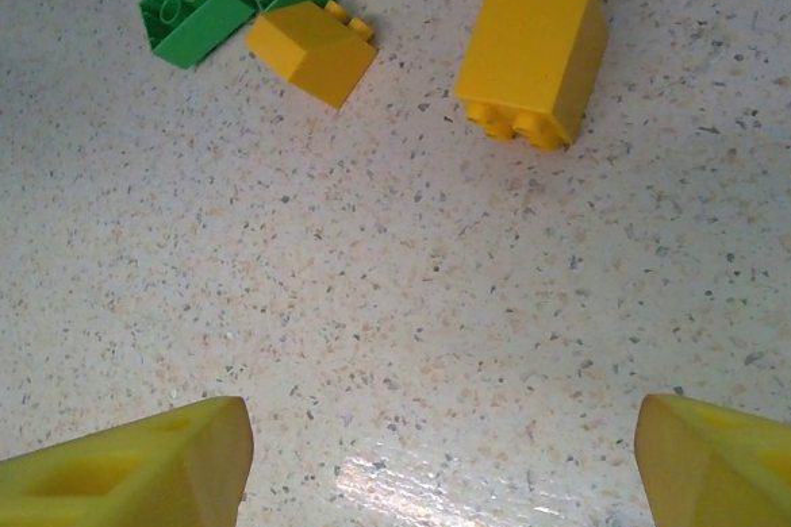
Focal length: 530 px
If the picture were rotated 90 degrees clockwise, would the large yellow plastic block at (530, 60) appear below or above the small yellow wedge-like brick at (314, 50)? below
If the small yellow wedge-like brick at (314, 50) is towed to the right on screen, is it being pulled toward the large yellow plastic block at (530, 60)? yes
